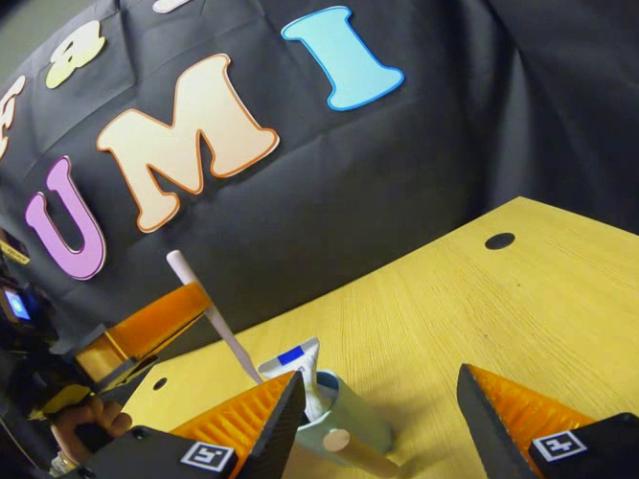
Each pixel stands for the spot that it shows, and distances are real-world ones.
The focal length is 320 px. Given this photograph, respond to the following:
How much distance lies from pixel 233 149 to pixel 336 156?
198 millimetres

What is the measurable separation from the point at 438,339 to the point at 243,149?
0.485m

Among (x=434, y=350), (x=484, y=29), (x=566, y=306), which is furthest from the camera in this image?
(x=484, y=29)

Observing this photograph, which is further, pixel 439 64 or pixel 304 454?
pixel 439 64

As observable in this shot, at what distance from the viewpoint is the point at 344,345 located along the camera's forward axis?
40.6 centimetres

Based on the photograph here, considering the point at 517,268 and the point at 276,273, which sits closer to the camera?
the point at 517,268

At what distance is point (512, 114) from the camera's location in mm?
527

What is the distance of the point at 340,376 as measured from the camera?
0.345m

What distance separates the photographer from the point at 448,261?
0.464 m

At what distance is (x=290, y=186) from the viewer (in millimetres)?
566

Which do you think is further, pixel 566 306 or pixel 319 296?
pixel 319 296

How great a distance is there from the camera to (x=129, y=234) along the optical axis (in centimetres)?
57.8

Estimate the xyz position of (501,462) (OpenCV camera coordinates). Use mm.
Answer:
(53, 82, 60)

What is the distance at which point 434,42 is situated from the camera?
1.603ft

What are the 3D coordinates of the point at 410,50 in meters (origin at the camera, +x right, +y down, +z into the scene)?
(0.163, -0.440, 0.496)

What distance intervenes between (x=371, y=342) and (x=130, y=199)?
1.840 feet

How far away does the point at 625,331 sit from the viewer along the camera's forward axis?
0.152 metres

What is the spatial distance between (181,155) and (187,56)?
0.261 meters

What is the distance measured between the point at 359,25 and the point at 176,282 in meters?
0.724

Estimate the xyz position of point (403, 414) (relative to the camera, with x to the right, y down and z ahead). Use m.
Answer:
(0.072, 0.187, 0.239)

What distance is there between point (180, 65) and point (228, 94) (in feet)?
0.527

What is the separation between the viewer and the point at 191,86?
0.517 metres

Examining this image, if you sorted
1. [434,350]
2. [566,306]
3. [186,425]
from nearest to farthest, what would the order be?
1. [186,425]
2. [566,306]
3. [434,350]
